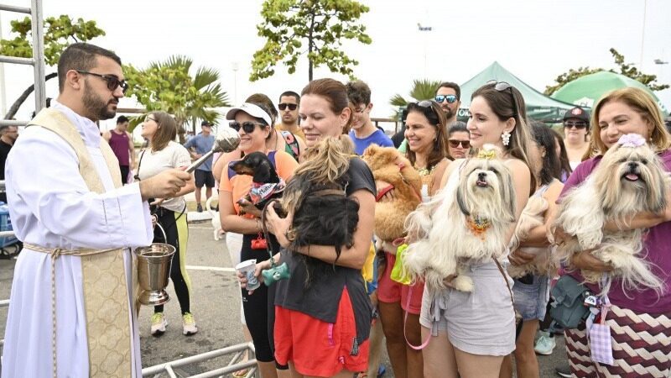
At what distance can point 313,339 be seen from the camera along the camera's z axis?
2.03 m

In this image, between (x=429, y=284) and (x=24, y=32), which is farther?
(x=24, y=32)

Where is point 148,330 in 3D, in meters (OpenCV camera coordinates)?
(-2.00, 1.51, 4.62)

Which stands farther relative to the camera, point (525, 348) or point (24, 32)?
point (24, 32)

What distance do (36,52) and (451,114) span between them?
4134 mm

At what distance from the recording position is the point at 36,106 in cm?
315

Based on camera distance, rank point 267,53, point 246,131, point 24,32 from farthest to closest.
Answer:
point 267,53, point 24,32, point 246,131

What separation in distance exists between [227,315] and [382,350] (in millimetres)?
1866

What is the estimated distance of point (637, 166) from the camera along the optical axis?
7.06 ft

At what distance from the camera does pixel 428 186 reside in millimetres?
3184

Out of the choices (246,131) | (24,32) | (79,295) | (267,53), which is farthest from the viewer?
(267,53)

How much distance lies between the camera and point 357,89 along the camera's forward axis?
4.34 m

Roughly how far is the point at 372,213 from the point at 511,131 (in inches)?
42.3

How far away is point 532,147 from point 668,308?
1073mm

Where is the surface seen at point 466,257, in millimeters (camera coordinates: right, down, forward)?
(693, 361, 2289)

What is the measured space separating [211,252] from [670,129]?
6924 millimetres

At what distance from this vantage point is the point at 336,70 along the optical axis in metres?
11.8

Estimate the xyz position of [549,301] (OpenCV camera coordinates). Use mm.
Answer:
(1758, 918, 3559)

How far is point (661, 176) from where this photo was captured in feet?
7.14

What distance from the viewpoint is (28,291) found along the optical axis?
7.11 feet

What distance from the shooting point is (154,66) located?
16156 millimetres

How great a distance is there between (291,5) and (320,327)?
10962 mm

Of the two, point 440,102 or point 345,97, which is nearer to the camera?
point 345,97
